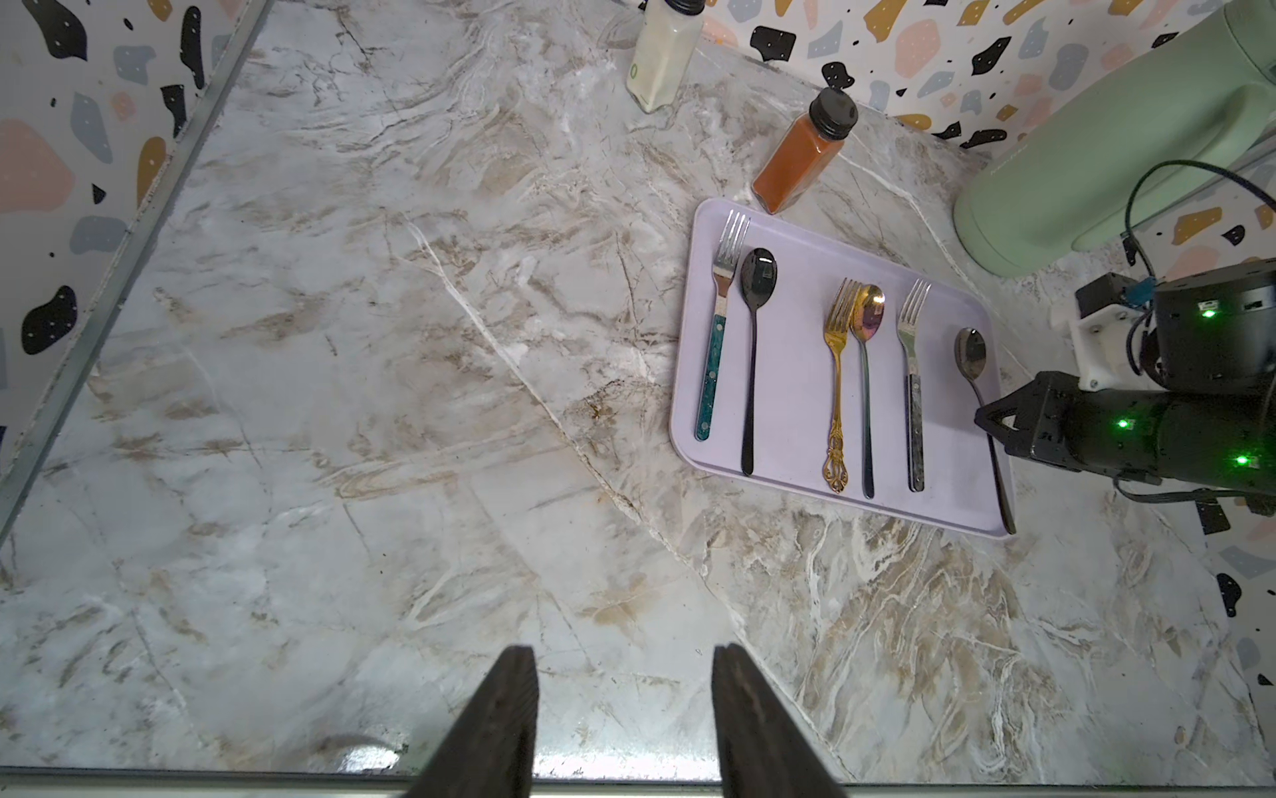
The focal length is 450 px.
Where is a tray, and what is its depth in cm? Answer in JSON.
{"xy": [954, 503], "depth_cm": 44.7}
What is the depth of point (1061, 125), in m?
0.455
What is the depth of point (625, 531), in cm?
35.0
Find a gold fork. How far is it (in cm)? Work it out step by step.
Location: (839, 314)
Edges: (830, 487), (843, 280)
Size in pixels = √((843 - 830)² + (487 - 280)²) = 207 px
Actual size ≈ 20.4 cm
Distance = focal length · actual size / size in pixels = 450 · 20.4 / 207 = 44.3 cm
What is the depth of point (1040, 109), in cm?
57.3
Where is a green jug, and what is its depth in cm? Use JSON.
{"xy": [1163, 98], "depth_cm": 38.6}
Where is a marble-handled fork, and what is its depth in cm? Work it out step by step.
Location: (728, 253)
Edges: (694, 435), (736, 211)
Size in pixels = √((736 - 694)² + (435 - 211)²) = 228 px
Actual size ≈ 22.2 cm
Distance = focal length · actual size / size in pixels = 450 · 22.2 / 228 = 43.8 cm
